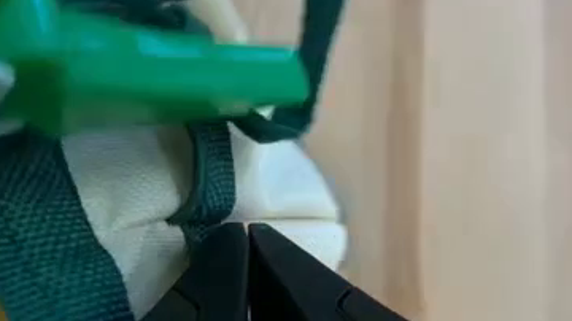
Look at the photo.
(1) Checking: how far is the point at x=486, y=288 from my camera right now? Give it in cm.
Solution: That's 19.6 centimeters.
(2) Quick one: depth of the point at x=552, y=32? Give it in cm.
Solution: 21.4 centimeters, roughly.
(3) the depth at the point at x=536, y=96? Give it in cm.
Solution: Roughly 21.0 centimeters from the viewpoint.
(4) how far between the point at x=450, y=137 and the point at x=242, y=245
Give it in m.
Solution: Estimated: 0.136 meters.
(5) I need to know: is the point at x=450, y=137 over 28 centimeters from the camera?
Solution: No.
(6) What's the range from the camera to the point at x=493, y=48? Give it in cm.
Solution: Depth: 21.4 centimeters.
